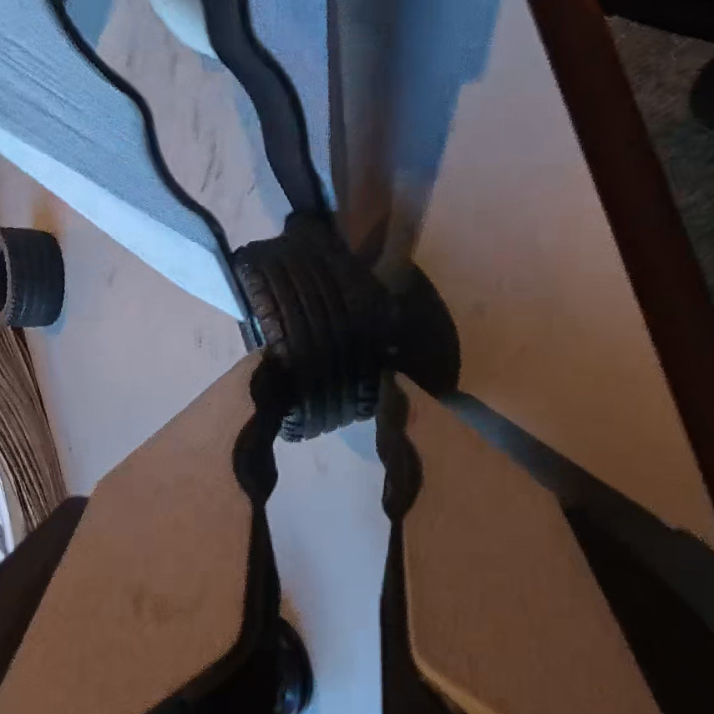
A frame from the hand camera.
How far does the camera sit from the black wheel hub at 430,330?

Approximately 148 mm

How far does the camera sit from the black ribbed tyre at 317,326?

Approximately 128 mm

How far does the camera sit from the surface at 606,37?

Approximately 136 mm

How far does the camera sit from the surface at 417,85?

Approximately 149 mm

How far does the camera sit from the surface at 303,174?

Approximately 137 mm

